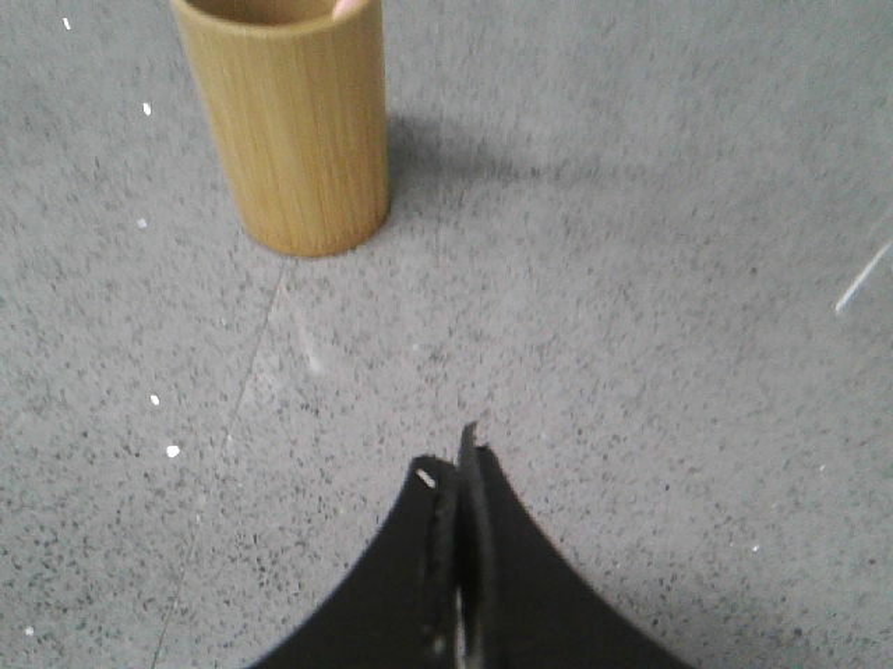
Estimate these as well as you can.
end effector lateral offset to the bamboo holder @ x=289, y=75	6.2 cm left
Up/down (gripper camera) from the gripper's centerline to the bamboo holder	up
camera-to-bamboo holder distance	26.0 cm
